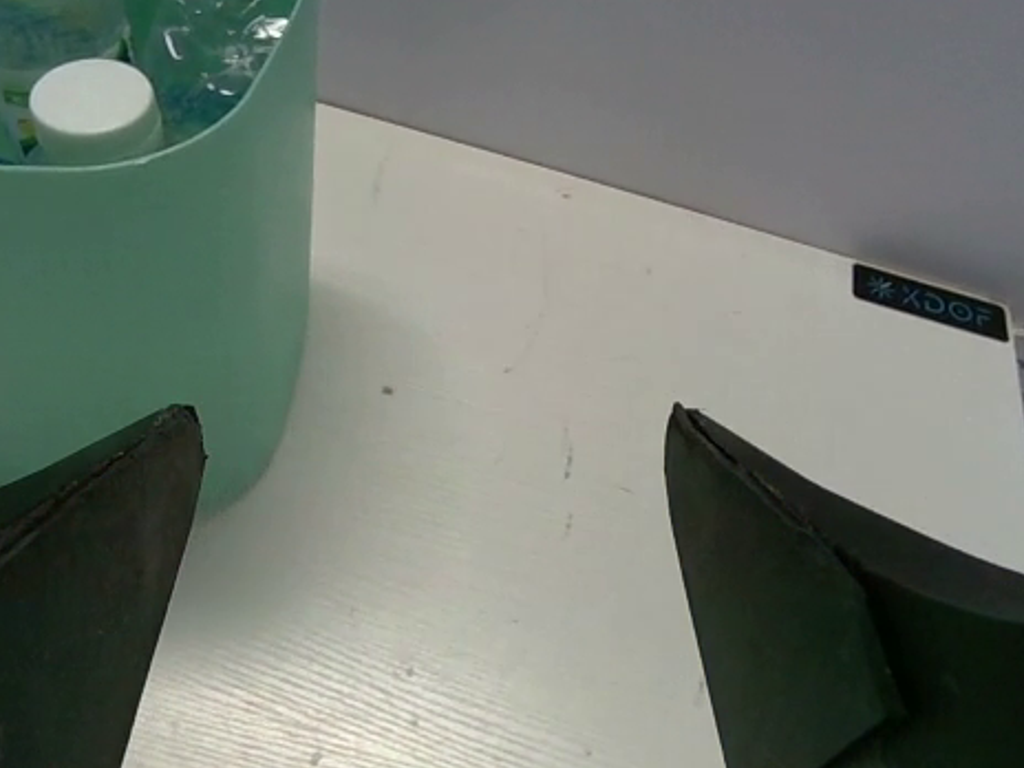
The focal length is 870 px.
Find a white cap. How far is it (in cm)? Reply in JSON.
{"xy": [93, 104], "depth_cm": 28.4}
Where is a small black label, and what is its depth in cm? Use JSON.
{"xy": [881, 288], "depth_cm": 60.1}
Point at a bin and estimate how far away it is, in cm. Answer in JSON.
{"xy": [23, 310], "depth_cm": 27.9}
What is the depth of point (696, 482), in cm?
13.0
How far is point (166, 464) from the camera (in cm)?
13.2
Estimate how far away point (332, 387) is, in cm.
50.1
